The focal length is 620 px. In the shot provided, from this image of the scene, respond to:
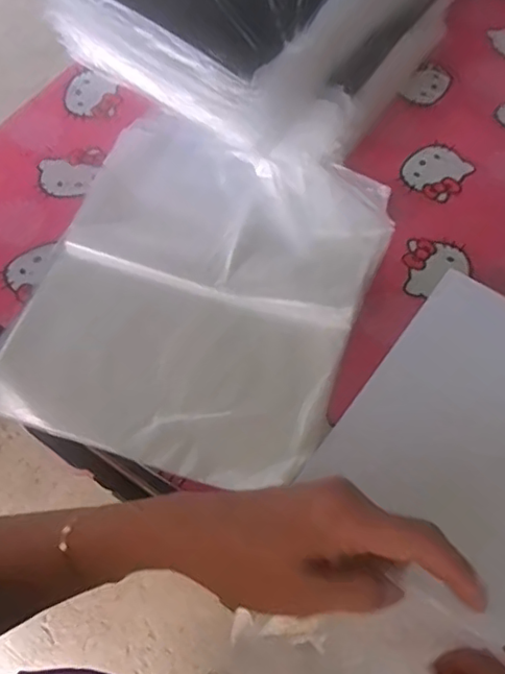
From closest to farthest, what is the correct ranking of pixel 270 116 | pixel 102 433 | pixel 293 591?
1. pixel 293 591
2. pixel 102 433
3. pixel 270 116

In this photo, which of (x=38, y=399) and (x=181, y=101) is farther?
(x=181, y=101)

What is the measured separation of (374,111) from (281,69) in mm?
186

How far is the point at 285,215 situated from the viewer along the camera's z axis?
0.708 meters

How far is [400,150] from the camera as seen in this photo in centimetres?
77.7

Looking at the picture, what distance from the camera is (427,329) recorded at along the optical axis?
0.609 meters

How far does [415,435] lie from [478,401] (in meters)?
0.074

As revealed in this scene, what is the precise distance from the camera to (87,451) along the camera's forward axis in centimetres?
58.5

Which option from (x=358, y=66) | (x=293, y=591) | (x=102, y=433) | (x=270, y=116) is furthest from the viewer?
(x=358, y=66)

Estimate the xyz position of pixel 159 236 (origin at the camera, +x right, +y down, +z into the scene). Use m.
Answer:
(-0.103, -0.108, 0.694)

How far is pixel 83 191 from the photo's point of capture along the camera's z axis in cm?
74.5

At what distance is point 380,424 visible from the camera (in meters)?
0.565

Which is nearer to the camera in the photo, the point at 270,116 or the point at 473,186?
the point at 270,116

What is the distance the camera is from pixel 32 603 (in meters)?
0.365

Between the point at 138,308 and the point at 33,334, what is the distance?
110mm

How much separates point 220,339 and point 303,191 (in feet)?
0.698

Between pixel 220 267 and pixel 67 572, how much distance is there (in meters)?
0.402

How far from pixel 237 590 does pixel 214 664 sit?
1184 millimetres

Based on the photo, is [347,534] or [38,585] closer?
[347,534]

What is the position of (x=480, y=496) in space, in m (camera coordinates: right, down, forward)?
(0.202, 0.142, 0.536)

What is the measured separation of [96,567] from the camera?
32.9cm

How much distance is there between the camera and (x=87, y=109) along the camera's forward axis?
839 mm

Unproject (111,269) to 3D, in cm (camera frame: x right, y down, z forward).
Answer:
(-15.2, -7.0, 67.6)
